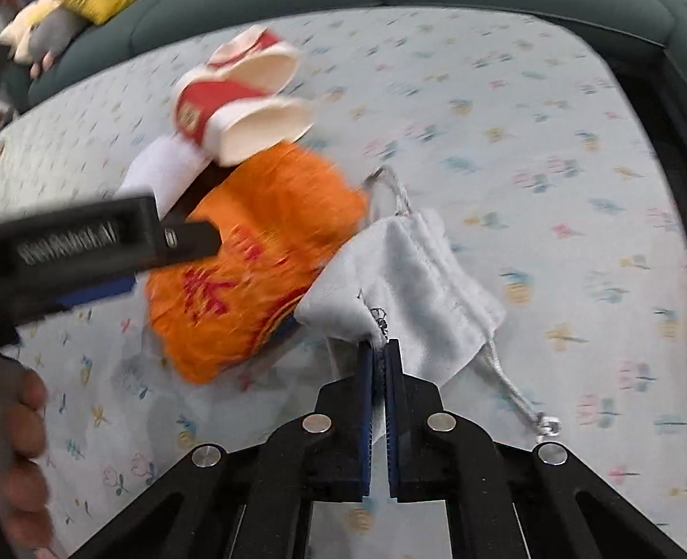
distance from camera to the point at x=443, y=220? Maybe 19.0 cm.
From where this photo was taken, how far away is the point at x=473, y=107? It's roughly 22.3 cm from the lens.
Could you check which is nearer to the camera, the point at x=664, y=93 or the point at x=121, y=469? It's the point at x=121, y=469.
